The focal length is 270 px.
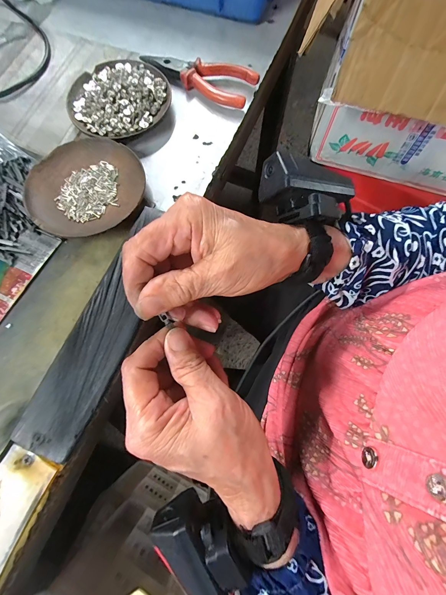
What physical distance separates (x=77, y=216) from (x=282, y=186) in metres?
0.198

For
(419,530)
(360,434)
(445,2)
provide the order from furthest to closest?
(445,2)
(360,434)
(419,530)

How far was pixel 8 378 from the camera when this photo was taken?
22.5 centimetres

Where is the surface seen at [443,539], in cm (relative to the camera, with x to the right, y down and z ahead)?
(10.6, 11.6, 12.8)

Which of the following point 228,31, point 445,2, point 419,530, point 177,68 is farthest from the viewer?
point 228,31

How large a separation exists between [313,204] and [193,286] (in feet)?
0.328

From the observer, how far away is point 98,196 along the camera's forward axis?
0.267 metres

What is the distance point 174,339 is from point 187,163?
21.2 cm

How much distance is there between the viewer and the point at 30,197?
10.24 inches

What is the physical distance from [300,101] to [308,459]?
1459mm

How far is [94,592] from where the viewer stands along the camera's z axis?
1.056ft

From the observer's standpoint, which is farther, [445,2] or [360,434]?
[445,2]

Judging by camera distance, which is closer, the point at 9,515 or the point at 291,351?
the point at 9,515

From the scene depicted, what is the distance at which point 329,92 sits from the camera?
301 millimetres

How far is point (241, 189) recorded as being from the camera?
0.791m

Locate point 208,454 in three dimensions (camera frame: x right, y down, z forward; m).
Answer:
(-0.008, 0.087, 0.147)

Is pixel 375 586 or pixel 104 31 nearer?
pixel 375 586

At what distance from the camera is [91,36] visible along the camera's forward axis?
35.3cm

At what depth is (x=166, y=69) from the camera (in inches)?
12.54

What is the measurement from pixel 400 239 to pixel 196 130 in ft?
0.800

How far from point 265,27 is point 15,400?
514mm

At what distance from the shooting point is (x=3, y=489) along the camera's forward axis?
0.200 meters

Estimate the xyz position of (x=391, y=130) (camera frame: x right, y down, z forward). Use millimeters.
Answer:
(227, -225, 360)
